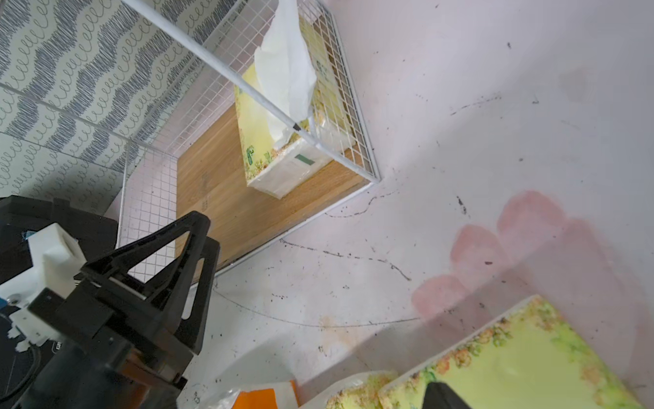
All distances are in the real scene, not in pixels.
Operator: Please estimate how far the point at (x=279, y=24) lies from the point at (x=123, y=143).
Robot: 0.499 m
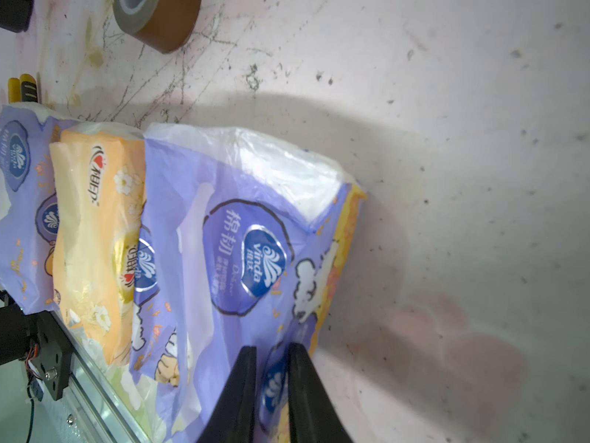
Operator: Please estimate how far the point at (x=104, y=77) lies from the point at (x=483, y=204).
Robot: 0.279 m
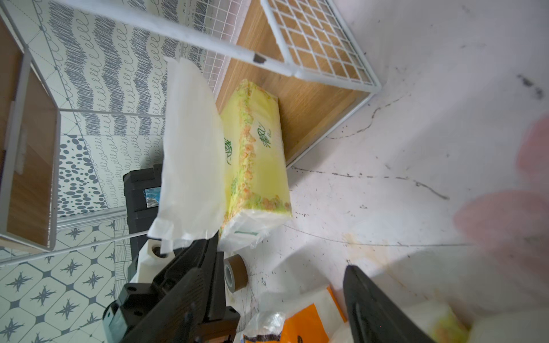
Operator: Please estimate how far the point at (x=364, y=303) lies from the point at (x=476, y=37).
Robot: 0.131 m
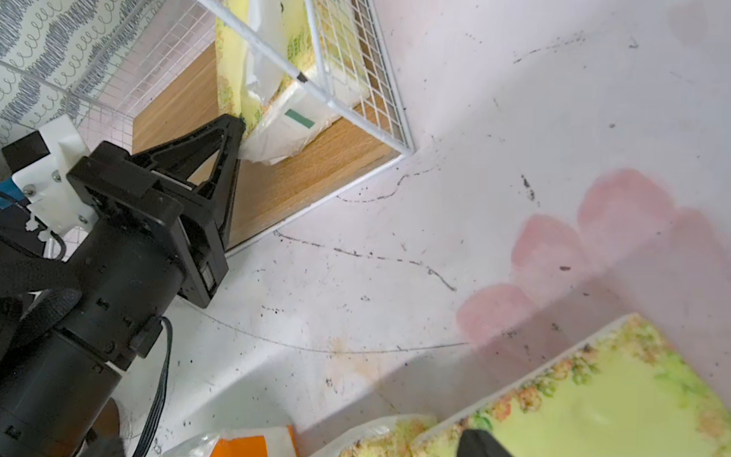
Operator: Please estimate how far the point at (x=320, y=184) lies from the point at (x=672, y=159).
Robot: 0.172 m
